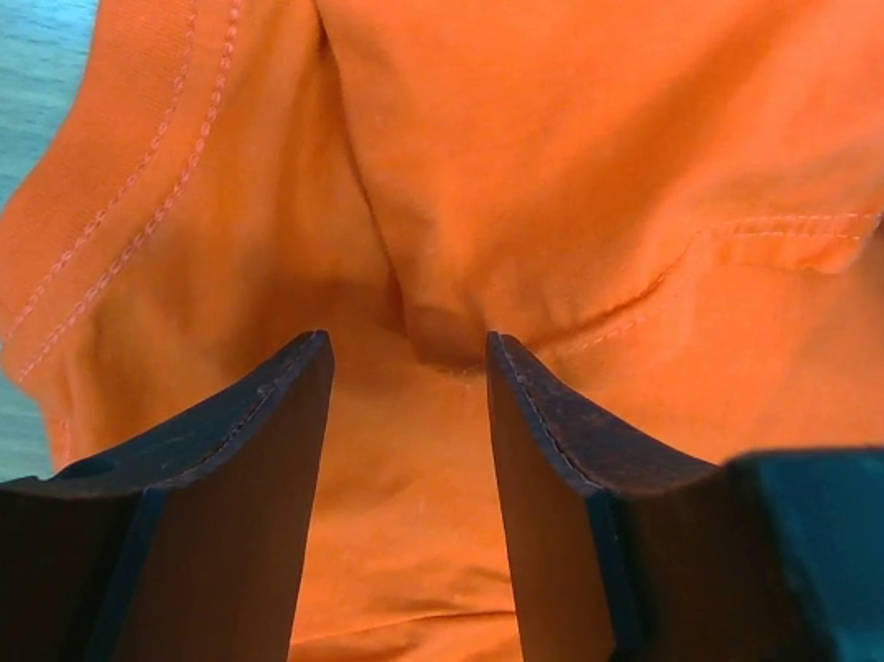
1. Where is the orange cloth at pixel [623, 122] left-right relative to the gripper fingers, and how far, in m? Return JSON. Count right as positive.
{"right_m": 0.051}
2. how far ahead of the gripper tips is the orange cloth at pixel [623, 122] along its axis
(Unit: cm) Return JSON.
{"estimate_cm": 4.3}
